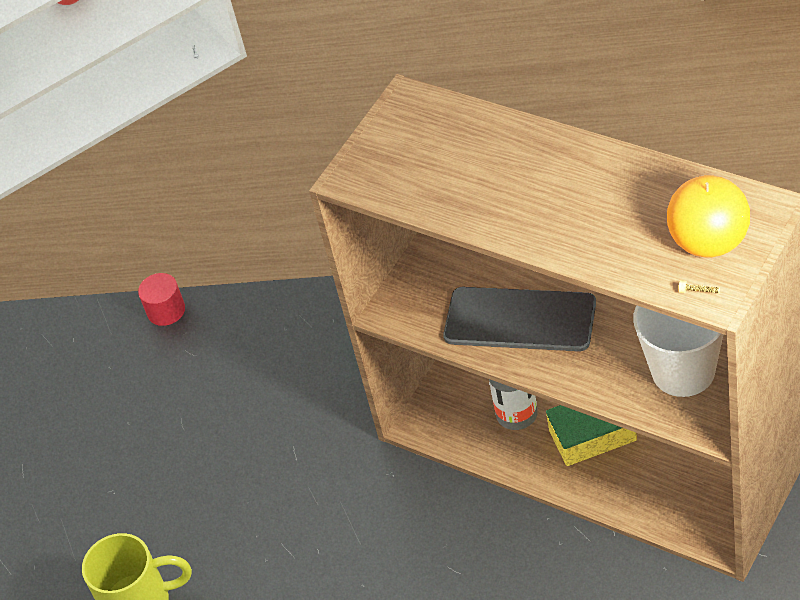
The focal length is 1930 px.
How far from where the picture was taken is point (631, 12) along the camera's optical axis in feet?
12.360

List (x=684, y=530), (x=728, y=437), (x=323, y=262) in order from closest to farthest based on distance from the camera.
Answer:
(x=728, y=437)
(x=684, y=530)
(x=323, y=262)

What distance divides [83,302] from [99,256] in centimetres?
111.1

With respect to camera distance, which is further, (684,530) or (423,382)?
(423,382)

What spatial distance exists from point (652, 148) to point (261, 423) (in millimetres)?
1439

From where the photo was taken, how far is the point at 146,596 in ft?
6.940

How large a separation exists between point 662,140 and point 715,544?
5.093 feet

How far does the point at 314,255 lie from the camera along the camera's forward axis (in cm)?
349.3

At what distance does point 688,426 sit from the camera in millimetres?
1943

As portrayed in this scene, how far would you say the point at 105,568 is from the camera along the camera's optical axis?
2.162 metres

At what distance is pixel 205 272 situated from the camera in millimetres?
3508

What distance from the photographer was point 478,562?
84.25 inches

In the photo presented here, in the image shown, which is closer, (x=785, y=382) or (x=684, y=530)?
(x=785, y=382)

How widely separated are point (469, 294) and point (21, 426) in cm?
62.6

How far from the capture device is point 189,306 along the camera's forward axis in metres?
2.443

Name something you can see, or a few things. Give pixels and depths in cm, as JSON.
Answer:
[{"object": "phone", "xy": [520, 318], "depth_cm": 205.4}, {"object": "sponge", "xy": [584, 434], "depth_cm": 216.7}]

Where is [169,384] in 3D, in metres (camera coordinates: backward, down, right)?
(-2.368, 0.104, -0.283)

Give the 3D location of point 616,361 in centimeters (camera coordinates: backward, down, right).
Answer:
(-200.9, 6.4, 22.5)
